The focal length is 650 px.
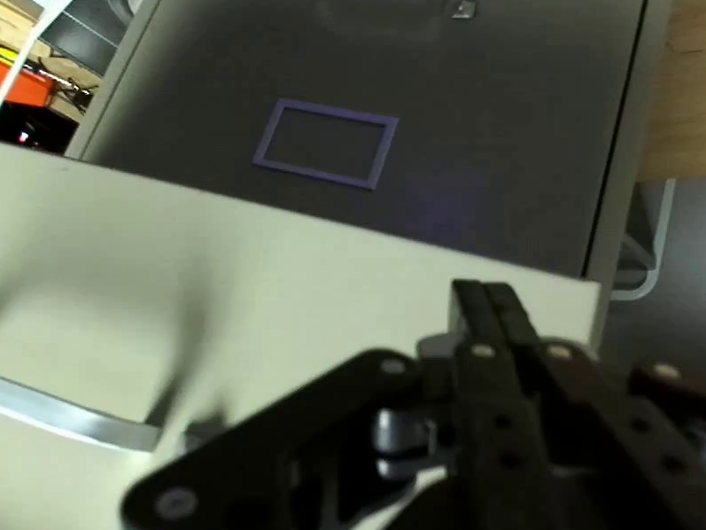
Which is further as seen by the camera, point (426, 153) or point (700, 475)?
point (426, 153)

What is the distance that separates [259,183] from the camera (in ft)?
1.567

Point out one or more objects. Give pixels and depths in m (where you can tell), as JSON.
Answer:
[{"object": "top drawer", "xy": [304, 300]}, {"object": "beige file cabinet", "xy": [490, 113], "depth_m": 0.453}]

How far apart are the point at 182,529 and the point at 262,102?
0.451 metres

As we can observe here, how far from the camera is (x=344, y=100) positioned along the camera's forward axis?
48.5 centimetres

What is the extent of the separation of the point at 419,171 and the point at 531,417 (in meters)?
0.365

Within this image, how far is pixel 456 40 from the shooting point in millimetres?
477

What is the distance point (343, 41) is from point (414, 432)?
0.431m

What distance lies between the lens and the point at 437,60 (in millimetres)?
476

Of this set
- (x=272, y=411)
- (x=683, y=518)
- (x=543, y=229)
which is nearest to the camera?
(x=683, y=518)

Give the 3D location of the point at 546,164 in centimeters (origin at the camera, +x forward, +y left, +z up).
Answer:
(43.1, -12.8, 6.7)

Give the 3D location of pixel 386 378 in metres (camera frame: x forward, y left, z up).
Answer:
(0.116, -0.006, -0.020)

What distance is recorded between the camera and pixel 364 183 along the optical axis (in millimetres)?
457

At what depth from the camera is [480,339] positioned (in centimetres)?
13.4

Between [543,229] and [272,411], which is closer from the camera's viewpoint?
[272,411]

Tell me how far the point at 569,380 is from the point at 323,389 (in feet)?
0.145

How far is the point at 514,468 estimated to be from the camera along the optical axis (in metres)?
0.087

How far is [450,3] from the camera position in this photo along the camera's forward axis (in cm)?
48.8
